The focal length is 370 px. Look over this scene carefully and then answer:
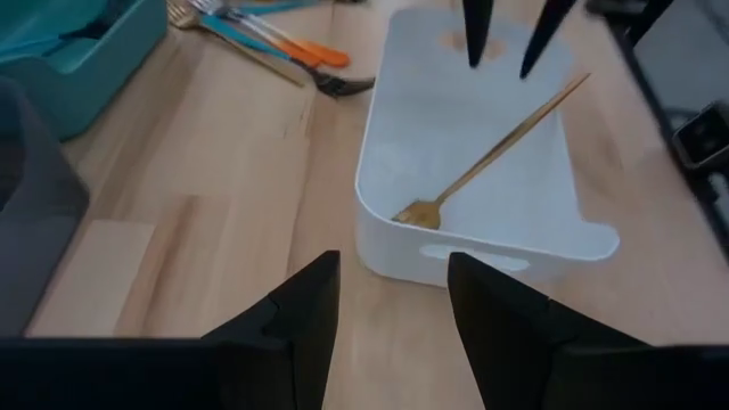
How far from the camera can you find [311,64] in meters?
0.35

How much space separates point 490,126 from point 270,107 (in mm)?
196

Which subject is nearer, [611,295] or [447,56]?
[611,295]

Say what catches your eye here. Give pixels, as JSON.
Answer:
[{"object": "tray", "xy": [481, 253]}]

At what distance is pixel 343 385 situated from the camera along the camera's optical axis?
21.4 cm

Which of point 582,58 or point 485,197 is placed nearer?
point 485,197

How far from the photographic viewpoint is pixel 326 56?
14.13 inches

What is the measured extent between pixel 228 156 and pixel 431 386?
219mm

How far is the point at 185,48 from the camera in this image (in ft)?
1.13

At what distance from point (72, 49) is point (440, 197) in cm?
34.4

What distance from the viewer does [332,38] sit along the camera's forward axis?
37.9cm

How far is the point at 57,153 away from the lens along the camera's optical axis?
8.68 inches

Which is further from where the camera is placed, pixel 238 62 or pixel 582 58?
pixel 582 58

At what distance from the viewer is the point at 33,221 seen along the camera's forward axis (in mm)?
205

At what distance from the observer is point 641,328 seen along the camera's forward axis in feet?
0.84

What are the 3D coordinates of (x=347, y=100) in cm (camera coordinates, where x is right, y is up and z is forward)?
(-1.7, 9.8, 33.5)

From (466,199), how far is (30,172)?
0.917 ft

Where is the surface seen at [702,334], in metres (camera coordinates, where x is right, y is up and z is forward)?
(0.237, -0.089, 0.258)
